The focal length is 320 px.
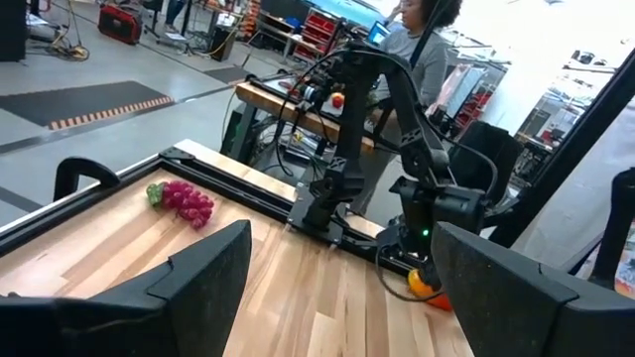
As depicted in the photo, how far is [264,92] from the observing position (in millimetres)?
1719

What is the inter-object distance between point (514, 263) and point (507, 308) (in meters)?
0.01

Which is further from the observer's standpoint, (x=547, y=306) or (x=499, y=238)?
(x=499, y=238)

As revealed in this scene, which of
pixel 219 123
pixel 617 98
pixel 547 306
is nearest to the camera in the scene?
pixel 547 306

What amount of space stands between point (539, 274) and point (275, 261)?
55.5cm

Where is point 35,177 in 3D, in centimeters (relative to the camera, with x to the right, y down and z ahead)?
(-154.9, -2.2, 172.9)

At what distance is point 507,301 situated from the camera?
71 millimetres

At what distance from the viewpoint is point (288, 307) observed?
1.674 feet

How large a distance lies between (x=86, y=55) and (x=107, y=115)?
4.790 ft

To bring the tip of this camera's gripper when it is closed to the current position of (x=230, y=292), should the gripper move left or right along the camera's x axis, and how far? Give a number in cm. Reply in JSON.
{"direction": "left", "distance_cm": 3.4}

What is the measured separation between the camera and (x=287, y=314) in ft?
1.63

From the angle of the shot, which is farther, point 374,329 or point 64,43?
point 64,43

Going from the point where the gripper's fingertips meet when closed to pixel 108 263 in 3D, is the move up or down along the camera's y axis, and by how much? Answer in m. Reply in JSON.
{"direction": "down", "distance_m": 0.097}

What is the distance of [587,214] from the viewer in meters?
2.38

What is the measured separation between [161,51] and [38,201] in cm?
404.7

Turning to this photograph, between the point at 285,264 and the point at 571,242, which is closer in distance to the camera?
the point at 285,264

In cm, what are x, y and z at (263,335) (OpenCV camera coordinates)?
(-7.9, 21.9, 45.1)

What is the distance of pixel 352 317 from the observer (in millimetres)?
545

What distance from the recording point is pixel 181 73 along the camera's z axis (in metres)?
4.32

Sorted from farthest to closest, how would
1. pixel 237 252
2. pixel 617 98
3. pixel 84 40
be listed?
pixel 84 40 → pixel 617 98 → pixel 237 252

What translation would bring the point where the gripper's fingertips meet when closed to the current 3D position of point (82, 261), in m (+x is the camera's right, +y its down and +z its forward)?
(-0.335, 0.091, 0.327)

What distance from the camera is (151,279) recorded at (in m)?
0.07

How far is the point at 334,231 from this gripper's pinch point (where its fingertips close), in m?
0.61

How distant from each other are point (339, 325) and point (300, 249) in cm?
18.0

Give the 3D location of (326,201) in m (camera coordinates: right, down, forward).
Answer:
(0.016, 0.044, 0.681)

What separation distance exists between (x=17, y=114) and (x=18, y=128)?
0.20 metres

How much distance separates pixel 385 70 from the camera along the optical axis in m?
0.61
